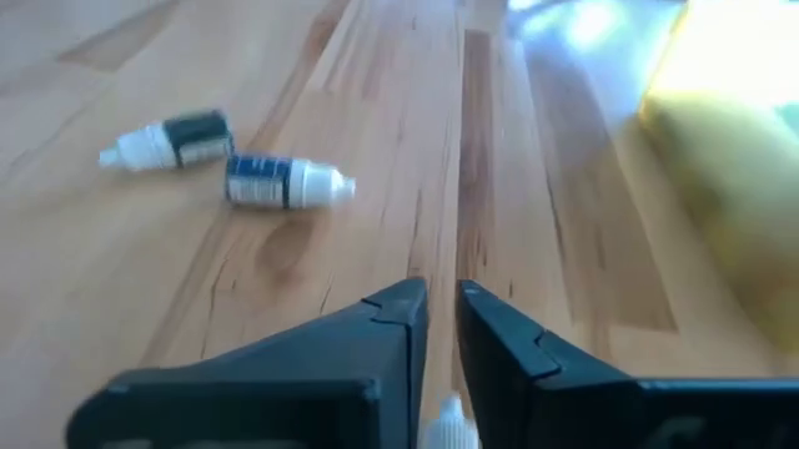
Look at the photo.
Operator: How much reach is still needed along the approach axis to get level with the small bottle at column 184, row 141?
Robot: 0.069 m.
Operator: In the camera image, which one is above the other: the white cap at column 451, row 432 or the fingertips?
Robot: The fingertips.
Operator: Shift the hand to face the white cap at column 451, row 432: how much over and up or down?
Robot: 0.003 m right / 0.044 m down.
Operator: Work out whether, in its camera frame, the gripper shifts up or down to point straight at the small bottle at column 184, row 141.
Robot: Up.
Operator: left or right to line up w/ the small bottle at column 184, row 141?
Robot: Left.
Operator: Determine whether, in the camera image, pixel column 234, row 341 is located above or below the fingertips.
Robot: Below.
